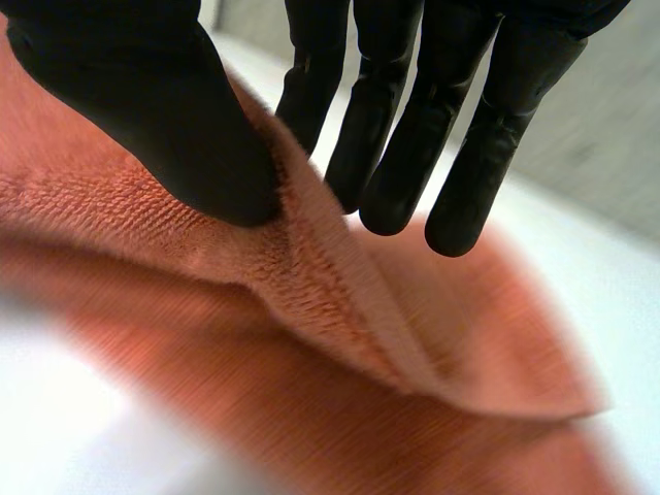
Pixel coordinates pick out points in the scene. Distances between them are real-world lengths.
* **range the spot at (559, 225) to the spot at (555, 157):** 13.8 cm
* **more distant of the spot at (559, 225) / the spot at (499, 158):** the spot at (559, 225)
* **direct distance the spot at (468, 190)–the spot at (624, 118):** 55.0 cm
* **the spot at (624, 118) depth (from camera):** 52.1 cm
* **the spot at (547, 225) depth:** 47.8 cm
